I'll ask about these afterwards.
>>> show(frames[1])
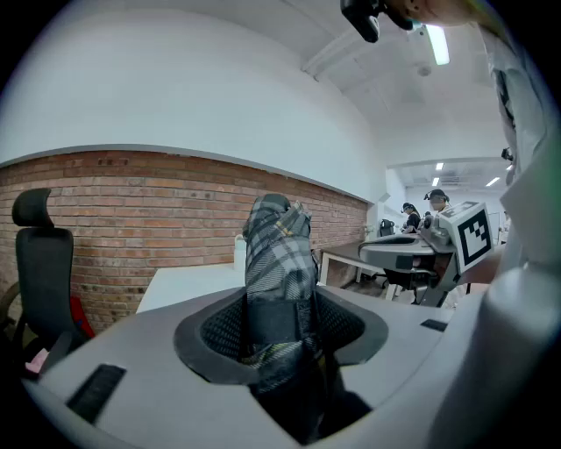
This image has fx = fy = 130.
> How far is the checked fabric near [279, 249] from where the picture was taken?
94 mm
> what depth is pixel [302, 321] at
80 mm
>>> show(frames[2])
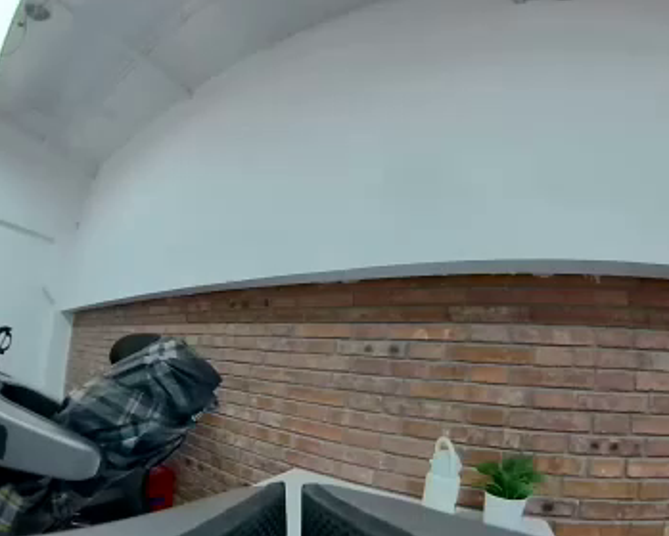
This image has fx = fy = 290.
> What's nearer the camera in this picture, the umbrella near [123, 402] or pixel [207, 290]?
The umbrella near [123, 402]
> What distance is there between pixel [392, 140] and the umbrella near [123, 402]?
1194 mm
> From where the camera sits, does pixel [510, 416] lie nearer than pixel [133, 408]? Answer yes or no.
No
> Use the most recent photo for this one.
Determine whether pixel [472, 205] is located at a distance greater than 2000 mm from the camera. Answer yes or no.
No
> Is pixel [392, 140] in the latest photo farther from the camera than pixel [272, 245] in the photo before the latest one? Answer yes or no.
Yes
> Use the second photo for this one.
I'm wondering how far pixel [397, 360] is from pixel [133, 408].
892 mm
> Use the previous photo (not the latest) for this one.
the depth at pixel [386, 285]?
1880 mm
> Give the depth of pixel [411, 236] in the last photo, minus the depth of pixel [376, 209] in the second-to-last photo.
-1322 mm
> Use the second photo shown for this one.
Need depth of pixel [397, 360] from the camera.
940 mm
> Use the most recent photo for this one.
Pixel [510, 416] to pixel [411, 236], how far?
632 mm
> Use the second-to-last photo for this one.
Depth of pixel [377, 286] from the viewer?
1986 mm
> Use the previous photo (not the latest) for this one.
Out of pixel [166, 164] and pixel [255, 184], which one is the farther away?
Pixel [255, 184]
